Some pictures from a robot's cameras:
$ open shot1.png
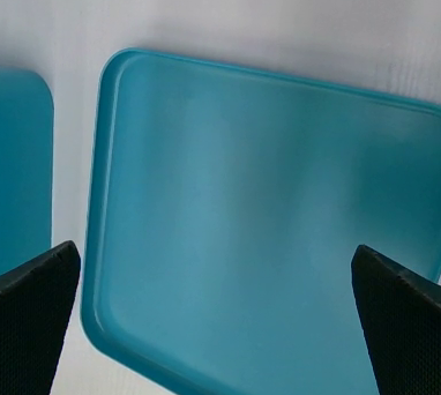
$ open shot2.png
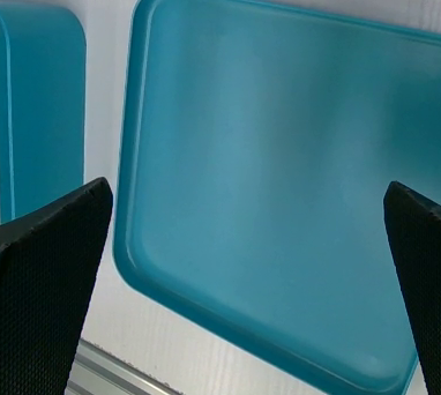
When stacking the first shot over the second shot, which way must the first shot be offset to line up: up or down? up
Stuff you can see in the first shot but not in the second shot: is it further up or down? up
